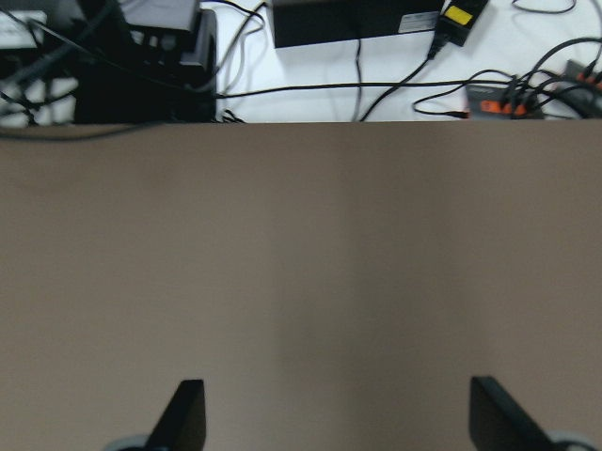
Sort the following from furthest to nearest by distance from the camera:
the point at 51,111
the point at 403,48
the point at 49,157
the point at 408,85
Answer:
the point at 403,48, the point at 408,85, the point at 51,111, the point at 49,157

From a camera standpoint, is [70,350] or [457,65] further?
[457,65]

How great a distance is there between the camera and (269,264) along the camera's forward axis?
0.37 metres

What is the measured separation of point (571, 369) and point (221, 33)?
1.810 feet

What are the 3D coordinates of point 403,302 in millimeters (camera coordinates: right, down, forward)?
(88, 65, 381)

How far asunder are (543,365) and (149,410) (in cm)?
34.0

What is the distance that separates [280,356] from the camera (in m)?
0.34

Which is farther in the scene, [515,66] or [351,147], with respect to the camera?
[515,66]

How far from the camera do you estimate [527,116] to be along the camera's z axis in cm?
57.0

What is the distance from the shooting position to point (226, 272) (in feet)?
1.21

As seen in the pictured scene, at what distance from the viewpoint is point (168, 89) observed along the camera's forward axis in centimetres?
48.7

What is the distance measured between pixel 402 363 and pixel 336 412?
2.75 inches

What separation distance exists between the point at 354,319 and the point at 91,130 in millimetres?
294

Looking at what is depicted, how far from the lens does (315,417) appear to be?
1.090 feet

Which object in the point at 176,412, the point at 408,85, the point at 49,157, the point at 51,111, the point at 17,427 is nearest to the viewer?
the point at 176,412

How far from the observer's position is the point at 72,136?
39.7 cm

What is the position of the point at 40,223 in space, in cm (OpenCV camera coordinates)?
(-21.4, -0.4, 35.8)

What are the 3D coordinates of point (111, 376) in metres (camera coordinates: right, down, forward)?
(-0.139, 0.109, 0.320)

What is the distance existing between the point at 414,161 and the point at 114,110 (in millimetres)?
327

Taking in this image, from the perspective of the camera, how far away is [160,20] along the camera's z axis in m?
0.45

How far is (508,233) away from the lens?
1.411 ft

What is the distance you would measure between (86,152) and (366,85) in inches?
13.46

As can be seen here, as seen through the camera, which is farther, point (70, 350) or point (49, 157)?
point (49, 157)
